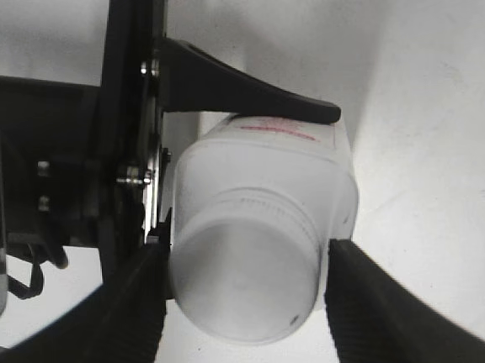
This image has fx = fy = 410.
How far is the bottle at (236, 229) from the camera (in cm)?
13.3
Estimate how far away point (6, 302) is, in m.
0.110
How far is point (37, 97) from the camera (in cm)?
14.6
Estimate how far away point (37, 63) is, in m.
0.237
